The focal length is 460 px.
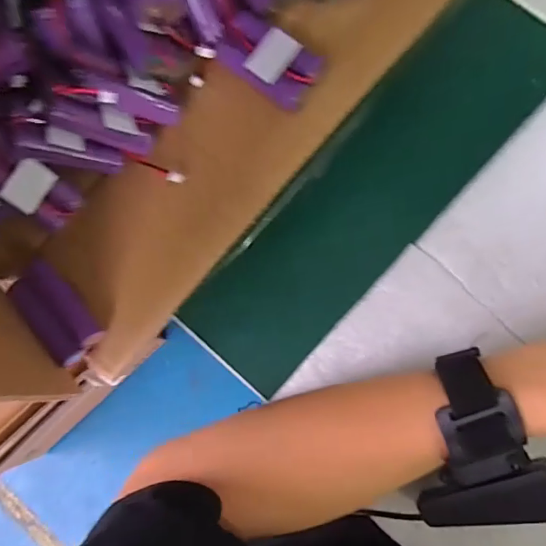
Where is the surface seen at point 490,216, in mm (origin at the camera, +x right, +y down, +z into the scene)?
(130, -31, 295)

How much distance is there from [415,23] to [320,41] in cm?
6.4

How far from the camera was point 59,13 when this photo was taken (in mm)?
295

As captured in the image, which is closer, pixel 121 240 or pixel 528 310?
pixel 528 310

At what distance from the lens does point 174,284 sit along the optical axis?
0.310 m

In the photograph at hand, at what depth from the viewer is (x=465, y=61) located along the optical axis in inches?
13.16

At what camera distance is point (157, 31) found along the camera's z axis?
305 mm

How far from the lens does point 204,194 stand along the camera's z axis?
0.317 meters

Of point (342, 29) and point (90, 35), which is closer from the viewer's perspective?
point (90, 35)

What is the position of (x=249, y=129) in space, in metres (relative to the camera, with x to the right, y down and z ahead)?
(-0.017, -0.091, 0.323)

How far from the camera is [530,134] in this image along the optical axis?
304 mm

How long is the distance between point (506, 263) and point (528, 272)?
14 millimetres

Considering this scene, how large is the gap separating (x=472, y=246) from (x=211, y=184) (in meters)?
0.170

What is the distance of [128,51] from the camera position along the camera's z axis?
0.296m

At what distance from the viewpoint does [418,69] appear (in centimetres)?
33.3

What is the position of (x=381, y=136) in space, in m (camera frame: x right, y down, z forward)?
(0.070, -0.086, 0.327)

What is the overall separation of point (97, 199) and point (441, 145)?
23.4 cm

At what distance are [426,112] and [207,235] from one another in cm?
16.4

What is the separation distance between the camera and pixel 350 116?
0.327 m

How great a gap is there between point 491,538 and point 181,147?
1.018 ft
